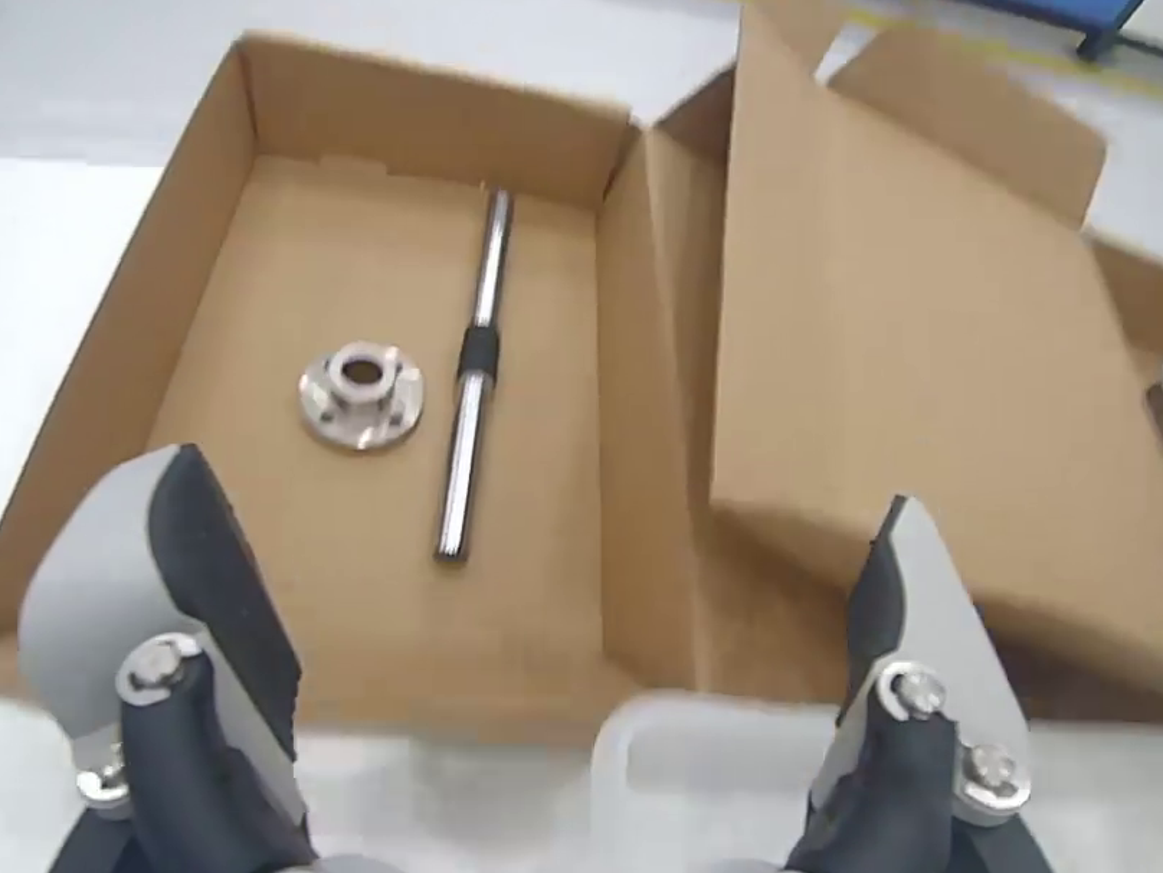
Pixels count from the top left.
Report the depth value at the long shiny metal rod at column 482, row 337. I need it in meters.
approx. 0.339 meters

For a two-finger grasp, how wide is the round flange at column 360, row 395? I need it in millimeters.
approx. 57 millimeters

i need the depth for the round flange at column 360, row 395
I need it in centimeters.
approx. 30.7 centimeters

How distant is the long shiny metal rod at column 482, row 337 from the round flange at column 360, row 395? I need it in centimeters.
approx. 7.0 centimeters

